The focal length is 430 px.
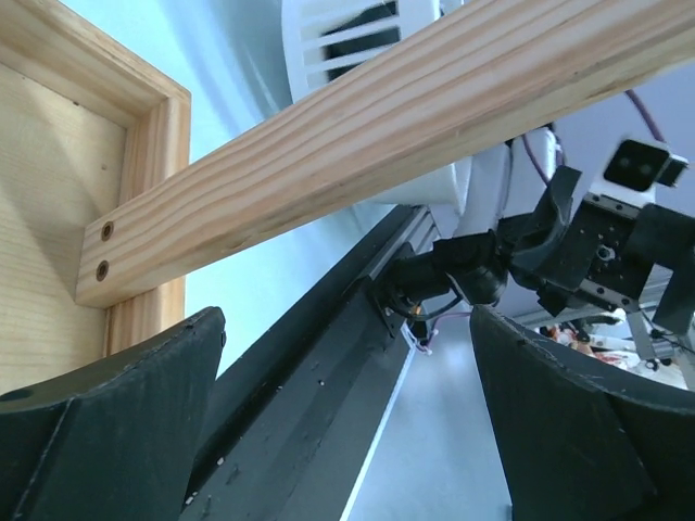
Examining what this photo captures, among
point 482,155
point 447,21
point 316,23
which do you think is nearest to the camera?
point 447,21

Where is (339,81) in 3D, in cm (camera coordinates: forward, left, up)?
(19.6, 0.6, 8.4)

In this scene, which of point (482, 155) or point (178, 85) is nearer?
point (178, 85)

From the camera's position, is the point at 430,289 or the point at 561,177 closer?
the point at 561,177

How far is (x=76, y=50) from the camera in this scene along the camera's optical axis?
27.2 centimetres

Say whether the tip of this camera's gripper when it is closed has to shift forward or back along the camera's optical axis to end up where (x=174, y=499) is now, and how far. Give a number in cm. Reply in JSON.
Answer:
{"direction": "back", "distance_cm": 4.2}

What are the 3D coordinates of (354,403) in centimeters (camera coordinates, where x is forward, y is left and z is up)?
(40.4, -0.3, -13.3)

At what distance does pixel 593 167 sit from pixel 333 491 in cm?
68.2

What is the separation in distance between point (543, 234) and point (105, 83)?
1.206 ft

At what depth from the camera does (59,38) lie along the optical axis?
10.42 inches

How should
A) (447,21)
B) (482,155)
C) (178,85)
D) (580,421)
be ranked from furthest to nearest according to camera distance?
1. (482,155)
2. (178,85)
3. (447,21)
4. (580,421)

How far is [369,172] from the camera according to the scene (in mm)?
178

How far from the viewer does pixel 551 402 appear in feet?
0.292

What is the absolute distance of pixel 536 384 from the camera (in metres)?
0.096

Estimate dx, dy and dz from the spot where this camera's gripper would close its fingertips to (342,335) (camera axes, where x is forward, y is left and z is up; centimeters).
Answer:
(27.7, 0.7, -5.5)

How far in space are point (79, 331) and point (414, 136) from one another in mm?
233

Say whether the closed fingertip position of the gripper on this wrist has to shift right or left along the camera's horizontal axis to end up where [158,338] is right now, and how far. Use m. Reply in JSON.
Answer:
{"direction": "left", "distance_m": 0.049}

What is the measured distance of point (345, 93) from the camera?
19.2cm

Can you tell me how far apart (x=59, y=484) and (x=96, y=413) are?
0.012 metres

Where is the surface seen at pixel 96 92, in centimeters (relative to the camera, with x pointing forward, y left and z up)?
(30.2, 18.4, 12.3)

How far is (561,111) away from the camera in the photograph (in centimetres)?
15.4

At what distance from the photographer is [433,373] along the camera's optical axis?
0.609 metres

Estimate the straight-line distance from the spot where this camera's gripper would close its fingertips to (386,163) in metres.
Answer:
0.066

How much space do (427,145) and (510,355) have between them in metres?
0.090

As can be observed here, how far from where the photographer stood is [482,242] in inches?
20.31

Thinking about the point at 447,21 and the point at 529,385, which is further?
the point at 447,21
